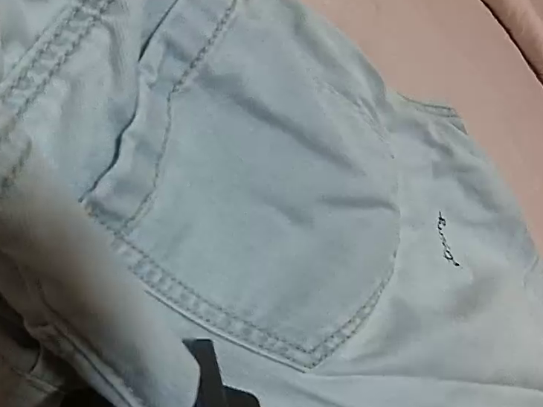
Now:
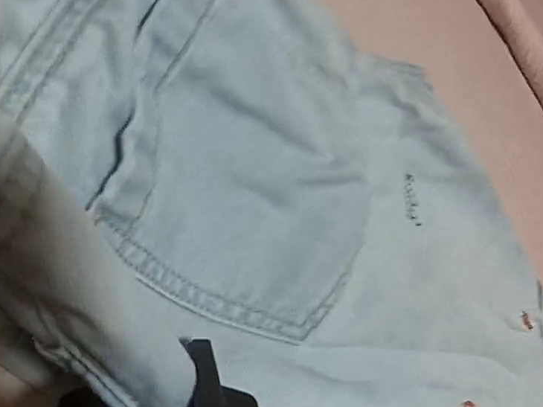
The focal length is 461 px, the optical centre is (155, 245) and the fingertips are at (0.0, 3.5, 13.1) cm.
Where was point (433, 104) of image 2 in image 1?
[466, 145]
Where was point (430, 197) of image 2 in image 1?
[462, 240]
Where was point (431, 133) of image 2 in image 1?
[465, 174]
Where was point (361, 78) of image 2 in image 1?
[391, 114]
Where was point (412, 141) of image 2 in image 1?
[445, 183]
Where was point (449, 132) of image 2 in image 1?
[484, 173]
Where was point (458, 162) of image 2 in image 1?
[493, 205]
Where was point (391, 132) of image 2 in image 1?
[423, 172]
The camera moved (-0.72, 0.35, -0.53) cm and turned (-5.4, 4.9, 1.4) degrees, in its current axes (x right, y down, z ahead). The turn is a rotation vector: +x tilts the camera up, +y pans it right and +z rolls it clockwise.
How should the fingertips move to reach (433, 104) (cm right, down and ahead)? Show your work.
Match in image 1: (466, 145)
Lens distortion: too large to triangulate
Depth ≈ 20.5 cm
Right of the camera ≈ 14.8 cm
Down from the camera ≈ -7.5 cm
From the fingertips = (right, down, depth) - fingertips = (14.8, -7.5, 20.5) - (0.0, 3.5, 13.1) = (14.8, -11.0, 7.4) cm
Between the fingers? no
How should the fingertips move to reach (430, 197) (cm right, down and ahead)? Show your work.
Match in image 1: (462, 240)
Lens distortion: too large to triangulate
Depth ≈ 20.3 cm
Right of the camera ≈ 13.9 cm
Down from the camera ≈ -2.4 cm
From the fingertips = (right, down, depth) - fingertips = (13.9, -2.4, 20.3) - (0.0, 3.5, 13.1) = (13.9, -5.9, 7.2) cm
Between the fingers? no
